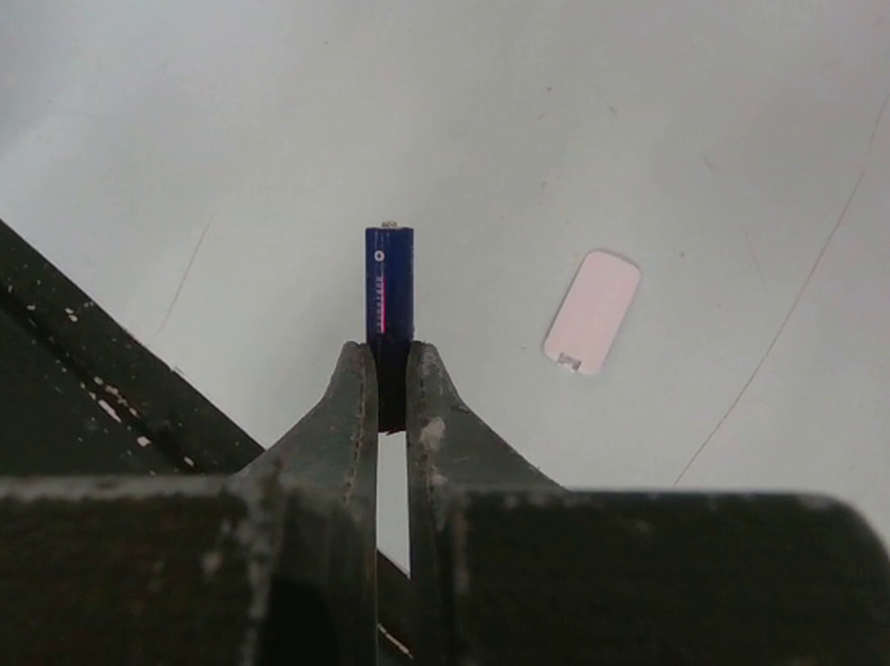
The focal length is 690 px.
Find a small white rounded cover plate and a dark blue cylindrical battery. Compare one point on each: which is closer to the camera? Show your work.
Small white rounded cover plate: at (593, 311), depth ≈ 32.2 cm
Dark blue cylindrical battery: at (391, 285), depth ≈ 13.9 cm
Depths: 13.9 < 32.2
Closer to the camera: dark blue cylindrical battery
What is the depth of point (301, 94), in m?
0.386
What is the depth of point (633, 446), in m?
0.300
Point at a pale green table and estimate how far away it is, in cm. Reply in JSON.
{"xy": [757, 87], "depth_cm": 35.5}
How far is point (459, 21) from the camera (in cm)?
39.1
